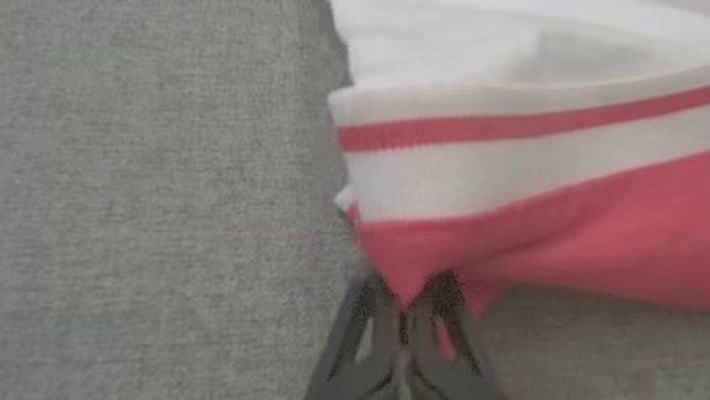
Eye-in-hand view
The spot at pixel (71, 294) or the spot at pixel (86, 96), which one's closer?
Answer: spot at pixel (71, 294)
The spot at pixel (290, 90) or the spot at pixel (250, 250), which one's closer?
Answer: spot at pixel (250, 250)
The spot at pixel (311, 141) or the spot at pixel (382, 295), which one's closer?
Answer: spot at pixel (382, 295)
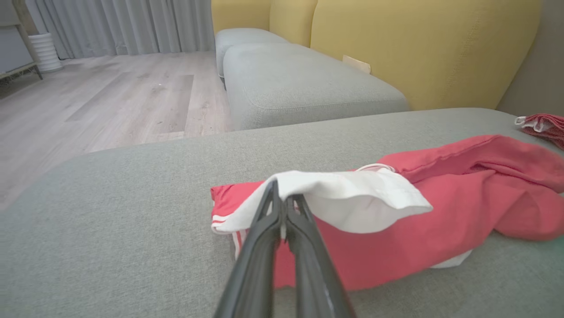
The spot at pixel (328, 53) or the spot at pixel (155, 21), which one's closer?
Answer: spot at pixel (328, 53)
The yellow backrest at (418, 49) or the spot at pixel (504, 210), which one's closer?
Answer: spot at pixel (504, 210)
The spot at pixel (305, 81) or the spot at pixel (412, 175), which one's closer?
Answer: spot at pixel (412, 175)
